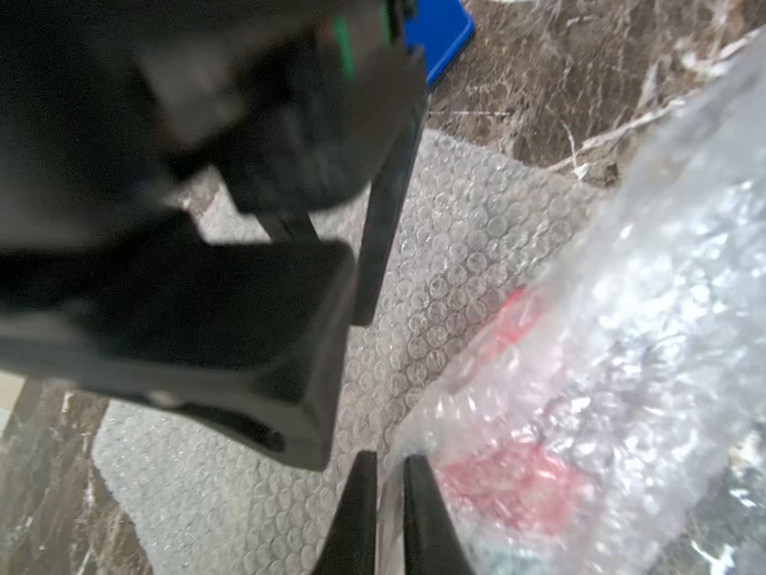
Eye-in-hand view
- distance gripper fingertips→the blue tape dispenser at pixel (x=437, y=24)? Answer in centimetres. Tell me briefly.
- 19.1 cm from the fingertips.
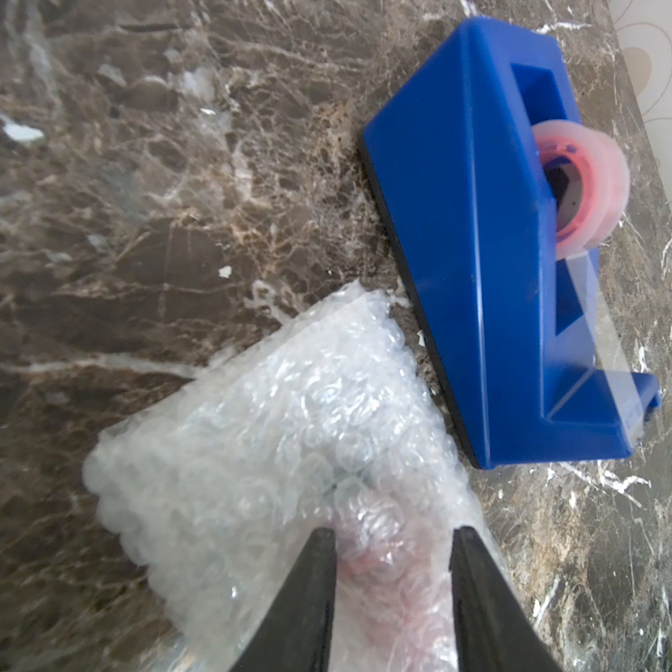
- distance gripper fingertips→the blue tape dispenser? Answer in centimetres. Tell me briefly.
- 9.3 cm from the fingertips.
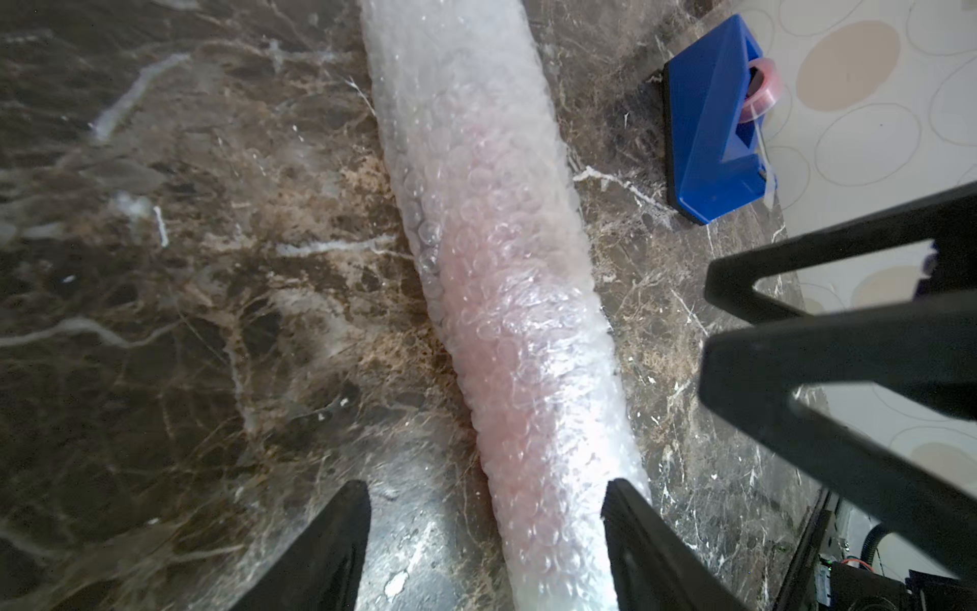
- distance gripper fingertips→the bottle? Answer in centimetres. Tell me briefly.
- 6.2 cm from the fingertips.
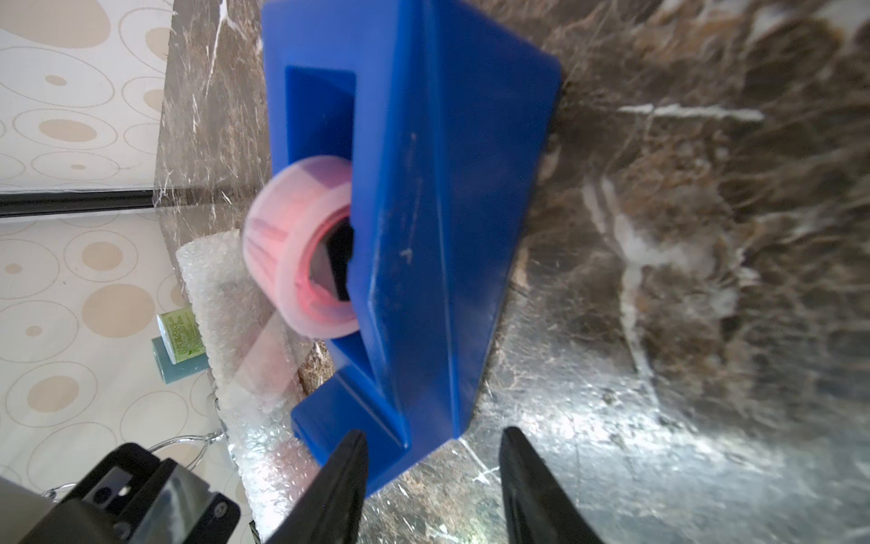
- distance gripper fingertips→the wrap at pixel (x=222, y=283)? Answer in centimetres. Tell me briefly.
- 25.0 cm from the fingertips.
